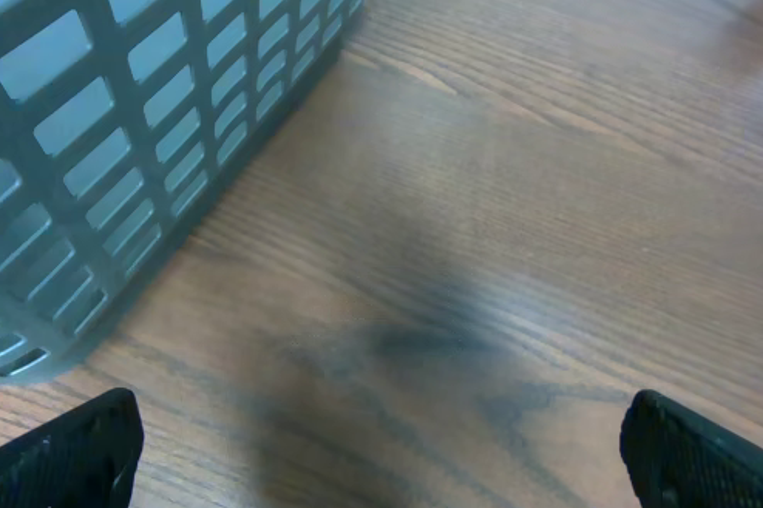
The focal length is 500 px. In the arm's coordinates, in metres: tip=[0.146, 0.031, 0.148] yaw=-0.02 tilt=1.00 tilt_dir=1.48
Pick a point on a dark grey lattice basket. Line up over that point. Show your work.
Dark grey lattice basket: pixel (93, 81)
Going straight down, the gripper lands at: (331, 490)
Gap right in the picture ~ -0.083 m
Gap up in the picture ~ 0.094 m
Picture right, in the arm's axes = (cos(yaw), sin(yaw)) = (cos(-0.02), sin(-0.02)) = (1.000, -0.020)
Picture up, in the arm's axes = (-sin(yaw), cos(yaw)) = (0.020, 1.000)
Move = gap right * picture right + gap up * picture up = -0.083 * (1.000, -0.020) + 0.094 * (0.020, 1.000) = (-0.081, 0.096) m
New position = tip + move = (0.146, 0.031) + (-0.081, 0.096) = (0.065, 0.127) m
Length of the move = sqrt((-0.081)**2 + 0.096**2) = 0.126 m
Lined up already (within 0.02 m)? 0.126 >= 0.02, so no
